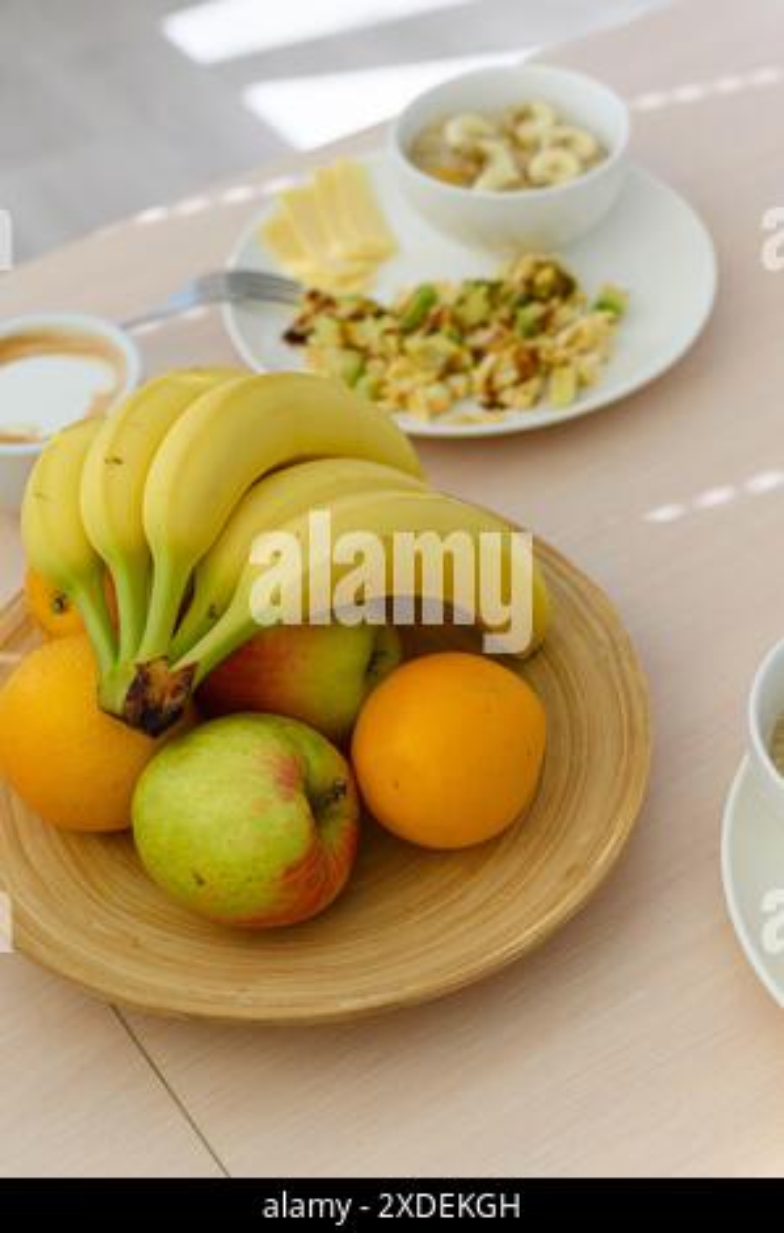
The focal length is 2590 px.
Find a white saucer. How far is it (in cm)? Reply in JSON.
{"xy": [612, 253], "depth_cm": 130.3}
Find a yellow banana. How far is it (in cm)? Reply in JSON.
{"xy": [321, 562], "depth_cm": 97.0}
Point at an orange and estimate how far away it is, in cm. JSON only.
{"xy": [449, 748], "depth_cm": 95.8}
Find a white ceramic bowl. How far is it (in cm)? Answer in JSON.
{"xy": [517, 205], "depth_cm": 126.1}
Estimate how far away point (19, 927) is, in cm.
96.0
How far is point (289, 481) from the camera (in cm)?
102.1
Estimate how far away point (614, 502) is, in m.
1.171
